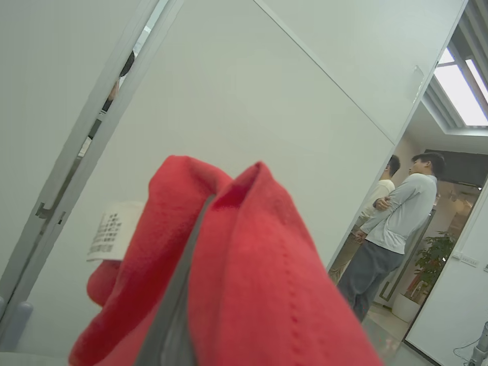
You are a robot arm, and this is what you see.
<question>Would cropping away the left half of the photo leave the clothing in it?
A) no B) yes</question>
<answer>B</answer>
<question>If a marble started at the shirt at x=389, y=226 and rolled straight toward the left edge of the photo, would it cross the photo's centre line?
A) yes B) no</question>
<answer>A</answer>
